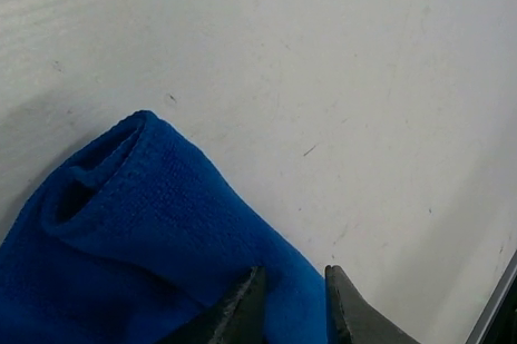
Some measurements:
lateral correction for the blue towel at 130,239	Left
